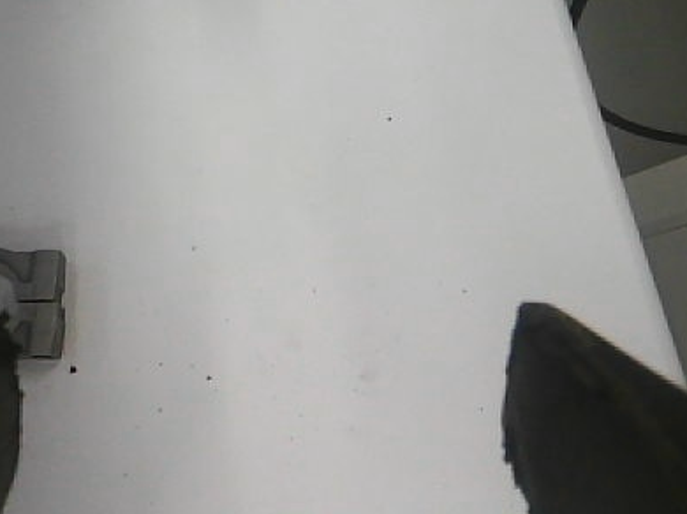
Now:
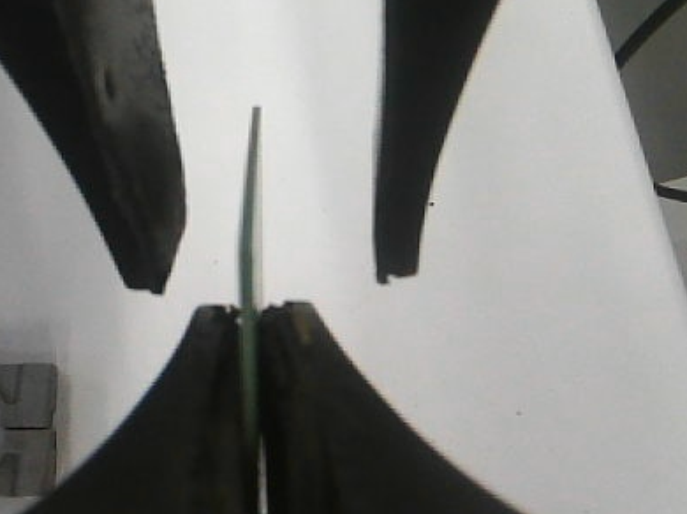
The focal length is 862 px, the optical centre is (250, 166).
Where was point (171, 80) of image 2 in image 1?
[163, 22]
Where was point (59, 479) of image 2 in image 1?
[66, 345]
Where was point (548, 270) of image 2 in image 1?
[494, 170]
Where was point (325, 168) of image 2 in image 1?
[295, 90]
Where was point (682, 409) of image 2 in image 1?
[614, 284]
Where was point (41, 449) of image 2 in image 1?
[50, 318]
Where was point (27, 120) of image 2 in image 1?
[40, 59]
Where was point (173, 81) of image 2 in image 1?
[164, 23]
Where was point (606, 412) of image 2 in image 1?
[544, 288]
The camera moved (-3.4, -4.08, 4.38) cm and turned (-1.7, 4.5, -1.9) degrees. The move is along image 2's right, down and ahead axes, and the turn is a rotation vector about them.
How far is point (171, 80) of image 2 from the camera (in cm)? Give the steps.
Match in image 1: (163, 22)
Lens distortion: small
Without the rotation = (163, 22) rotated by (1.7, -4.5, 1.9) degrees = (99, -10)
Parallax in y = -10 - 80 = -90 px
Pixels from centre = -10 - 166 = -176 px
Depth = (focal length * move down - pixels from centre * move ahead) / parallax = (862 * (-4.08) - (-176) * 4.38) / (-90) = (-3516.96 - (-770.88)) / (-90) = -2746.08 / (-90) = 30.5 cm
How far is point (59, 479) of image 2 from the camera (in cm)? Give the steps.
Match in image 1: (66, 345)
Lens distortion: small
Without the rotation = (66, 345) rotated by (1.7, -4.5, 1.9) degrees = (-10, 314)
Parallax in y = 314 - 479 = -165 px
Pixels from centre = 314 - 166 = 148 px
Depth = (focal length * move down - pixels from centre * move ahead) / parallax = (862 * (-4.08) - 148 * 4.38) / (-165) = (-3516.96 - 648.24) / (-165) = -4165.2 / (-165) = 25.2 cm
